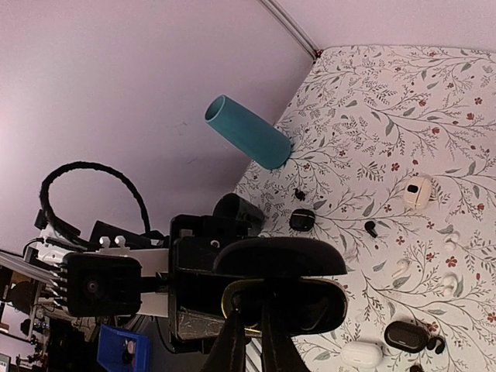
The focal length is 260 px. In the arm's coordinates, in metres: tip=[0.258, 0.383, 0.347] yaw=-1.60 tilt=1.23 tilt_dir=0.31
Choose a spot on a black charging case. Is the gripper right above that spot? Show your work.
Black charging case: pixel (408, 337)
Going straight down, the gripper lands at: (255, 320)
Gap right in the image ≈ -0.009 m (measured parallel to the ground, though from here the point appears right of the landing spot)
Gap up in the image ≈ -0.016 m
Image right, in the arm's axes = (cos(yaw), sin(yaw)) = (cos(-1.60), sin(-1.60)) = (-0.029, -1.000)
Image up, in the arm's axes = (-sin(yaw), cos(yaw)) = (1.000, -0.029)
Move = gap right * image right + gap up * image up = -0.009 * (-0.029, -1.000) + (-0.016) * (1.000, -0.029) = (-0.016, 0.009) m
Target = tip + move = (0.258, 0.383) + (-0.016, 0.009) = (0.242, 0.392) m
Length of the move = sqrt((-0.016)^2 + 0.009^2) = 0.018 m
Lined up (within 0.02 m)? 0.018 < 0.02, so yes
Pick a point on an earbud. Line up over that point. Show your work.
Earbud: pixel (436, 340)
Going straight down, the gripper lands at: (255, 320)
Gap right in the image ≈ 0.027 m
Gap up in the image ≈ -0.032 m
Image right, in the arm's axes = (cos(yaw), sin(yaw)) = (cos(-1.60), sin(-1.60)) = (-0.029, -1.000)
Image up, in the arm's axes = (-sin(yaw), cos(yaw)) = (1.000, -0.029)
Move = gap right * image right + gap up * image up = 0.027 * (-0.029, -1.000) + (-0.032) * (1.000, -0.029) = (-0.033, -0.026) m
Target = tip + move = (0.258, 0.383) + (-0.033, -0.026) = (0.225, 0.357) m
Length of the move = sqrt((-0.033)^2 + (-0.026)^2) = 0.042 m
Lined up before the move (within 0.02 m)? 0.042 >= 0.02, so no
